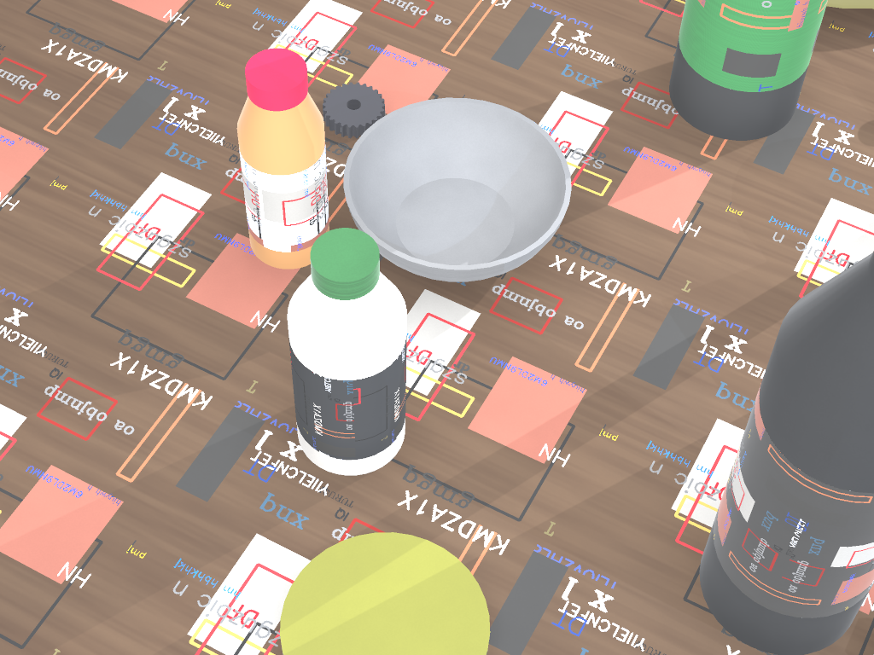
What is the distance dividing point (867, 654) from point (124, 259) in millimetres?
433

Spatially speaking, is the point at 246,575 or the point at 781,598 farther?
the point at 246,575

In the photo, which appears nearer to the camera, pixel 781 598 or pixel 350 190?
pixel 781 598

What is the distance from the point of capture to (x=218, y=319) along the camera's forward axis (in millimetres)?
833

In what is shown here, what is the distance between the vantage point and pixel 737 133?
0.91 metres

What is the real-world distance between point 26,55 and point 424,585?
0.42m

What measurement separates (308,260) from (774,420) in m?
0.32

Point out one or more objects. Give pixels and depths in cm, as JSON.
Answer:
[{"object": "bowl", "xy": [457, 188], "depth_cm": 88.5}]

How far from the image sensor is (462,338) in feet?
2.72

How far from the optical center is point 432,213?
87.4 cm

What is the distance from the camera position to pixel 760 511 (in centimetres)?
65.2

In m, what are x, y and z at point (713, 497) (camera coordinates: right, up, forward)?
(0.136, -0.084, 0.776)

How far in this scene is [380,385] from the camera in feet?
2.37

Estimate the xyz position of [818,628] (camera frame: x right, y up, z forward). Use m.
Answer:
(0.171, -0.135, 0.707)

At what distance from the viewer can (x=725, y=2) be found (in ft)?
2.77

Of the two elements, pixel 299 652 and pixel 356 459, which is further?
pixel 356 459

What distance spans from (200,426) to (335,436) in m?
0.08

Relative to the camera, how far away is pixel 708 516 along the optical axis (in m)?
0.77
